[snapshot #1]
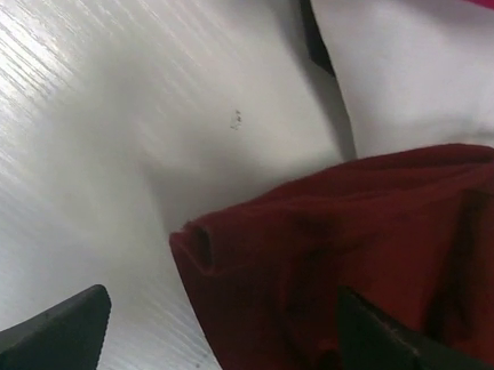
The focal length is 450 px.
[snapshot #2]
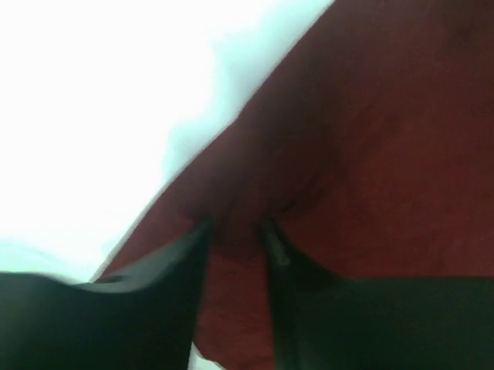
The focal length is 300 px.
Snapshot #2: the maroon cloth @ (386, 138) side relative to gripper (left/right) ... Right.
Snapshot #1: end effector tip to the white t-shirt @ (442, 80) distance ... 10.0 cm.
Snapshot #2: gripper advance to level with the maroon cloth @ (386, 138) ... 1.3 cm.
